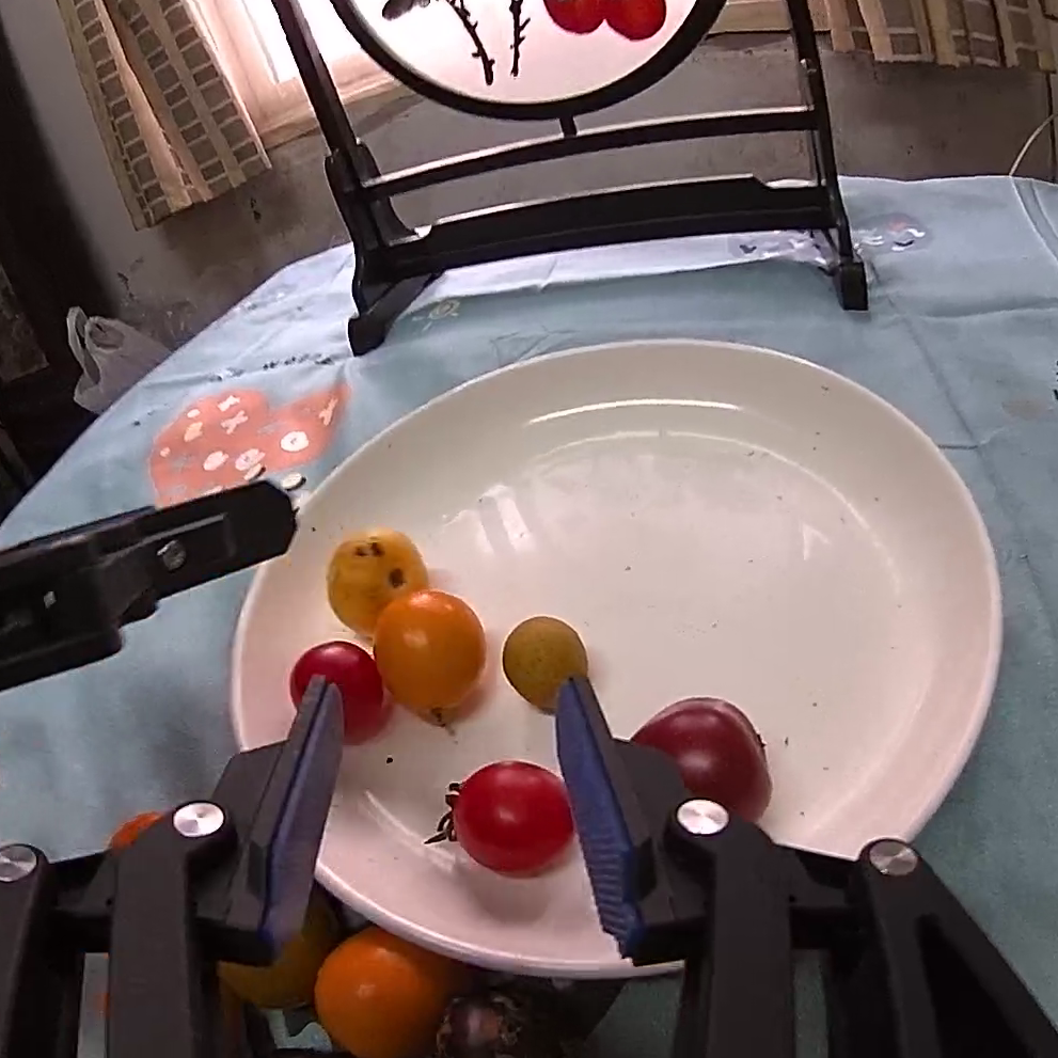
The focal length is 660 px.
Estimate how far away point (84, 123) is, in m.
1.14
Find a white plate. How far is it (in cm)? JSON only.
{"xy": [784, 430], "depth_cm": 24.3}
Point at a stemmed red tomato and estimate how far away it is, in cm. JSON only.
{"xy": [514, 817], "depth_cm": 15.1}
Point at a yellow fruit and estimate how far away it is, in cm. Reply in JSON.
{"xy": [375, 574], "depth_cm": 22.7}
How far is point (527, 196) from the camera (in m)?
1.01
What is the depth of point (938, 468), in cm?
17.7
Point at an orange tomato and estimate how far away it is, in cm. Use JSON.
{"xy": [428, 649], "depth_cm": 19.5}
